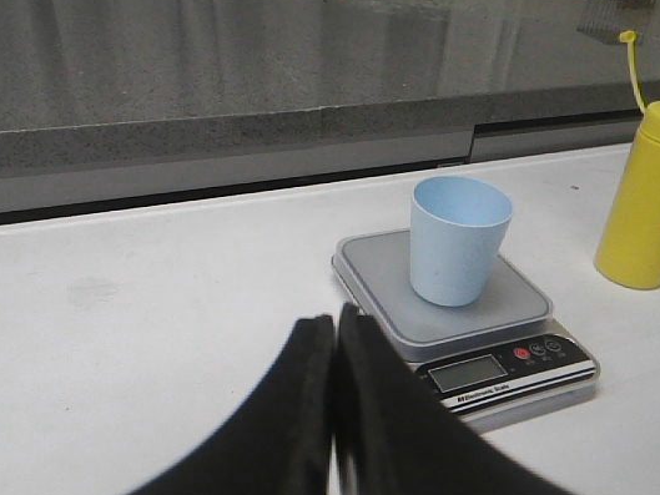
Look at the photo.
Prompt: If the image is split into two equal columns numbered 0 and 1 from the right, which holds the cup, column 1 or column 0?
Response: column 0

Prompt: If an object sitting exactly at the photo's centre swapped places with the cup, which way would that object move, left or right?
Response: right

